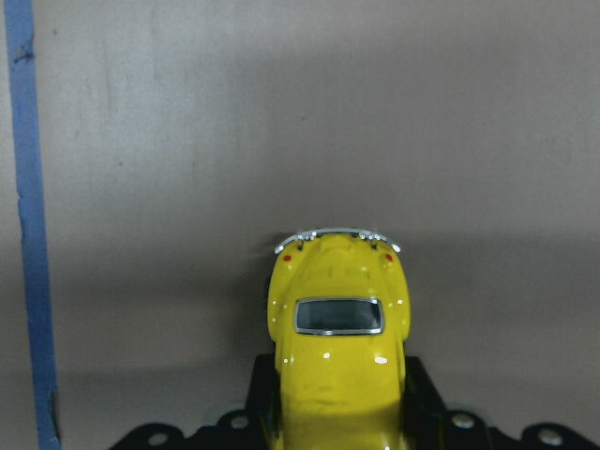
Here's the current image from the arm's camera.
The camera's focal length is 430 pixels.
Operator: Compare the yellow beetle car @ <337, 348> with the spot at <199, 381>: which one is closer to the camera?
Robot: yellow beetle car @ <337, 348>
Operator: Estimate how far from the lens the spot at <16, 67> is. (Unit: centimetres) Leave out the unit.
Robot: 15.8
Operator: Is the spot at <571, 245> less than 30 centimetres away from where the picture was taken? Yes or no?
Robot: Yes.
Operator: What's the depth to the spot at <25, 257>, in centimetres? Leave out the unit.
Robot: 16.7
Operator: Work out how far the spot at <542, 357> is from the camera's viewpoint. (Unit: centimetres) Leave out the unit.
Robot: 15.5
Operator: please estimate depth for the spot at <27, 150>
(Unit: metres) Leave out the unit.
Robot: 0.161
